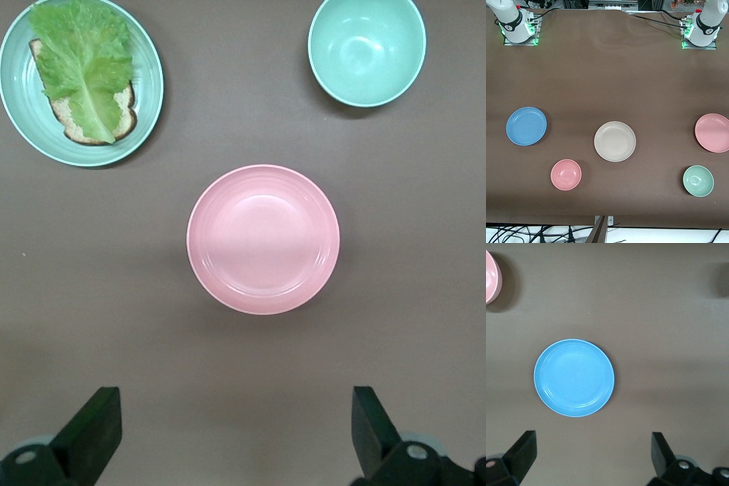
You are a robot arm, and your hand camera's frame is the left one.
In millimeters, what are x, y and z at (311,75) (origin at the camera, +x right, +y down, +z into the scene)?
(86, -211, 491)

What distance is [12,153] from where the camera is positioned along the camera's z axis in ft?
1.715

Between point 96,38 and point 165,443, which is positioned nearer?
point 96,38

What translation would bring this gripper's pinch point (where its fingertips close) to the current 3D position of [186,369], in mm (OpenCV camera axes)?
(-78, 119, 402)

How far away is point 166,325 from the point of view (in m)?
0.556

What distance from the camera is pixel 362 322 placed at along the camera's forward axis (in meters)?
0.543

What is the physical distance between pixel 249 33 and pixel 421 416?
58.2 centimetres

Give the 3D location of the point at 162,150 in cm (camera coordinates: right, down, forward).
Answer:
(-10.4, -12.0, 51.5)

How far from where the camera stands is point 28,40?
0.485m

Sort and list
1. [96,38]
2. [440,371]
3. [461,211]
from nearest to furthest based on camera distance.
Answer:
[96,38], [461,211], [440,371]

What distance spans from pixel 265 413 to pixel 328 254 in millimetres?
257

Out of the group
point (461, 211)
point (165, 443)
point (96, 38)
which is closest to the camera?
point (96, 38)

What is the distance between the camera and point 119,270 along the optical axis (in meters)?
0.545

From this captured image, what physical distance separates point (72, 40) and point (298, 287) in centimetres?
40.4

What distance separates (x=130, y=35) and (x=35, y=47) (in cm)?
10.9

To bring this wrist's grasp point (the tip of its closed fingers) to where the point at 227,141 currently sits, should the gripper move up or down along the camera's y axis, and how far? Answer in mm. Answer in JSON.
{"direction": "up", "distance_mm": 195}

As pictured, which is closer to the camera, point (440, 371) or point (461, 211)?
point (461, 211)

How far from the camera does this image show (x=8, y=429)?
59.3 cm

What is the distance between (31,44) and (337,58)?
365 millimetres

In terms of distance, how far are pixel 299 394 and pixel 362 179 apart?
318 millimetres

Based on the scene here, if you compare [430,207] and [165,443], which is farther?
[165,443]

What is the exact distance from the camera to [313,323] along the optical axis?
547 mm

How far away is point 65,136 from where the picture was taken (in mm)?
502

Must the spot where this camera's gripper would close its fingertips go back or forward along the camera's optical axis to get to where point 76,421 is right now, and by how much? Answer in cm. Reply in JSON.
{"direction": "back", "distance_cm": 3.9}

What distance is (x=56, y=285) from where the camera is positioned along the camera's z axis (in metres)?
0.551

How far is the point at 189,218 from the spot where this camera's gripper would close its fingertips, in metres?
0.386

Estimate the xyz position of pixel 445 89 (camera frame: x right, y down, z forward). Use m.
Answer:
(0.257, -0.195, 0.486)
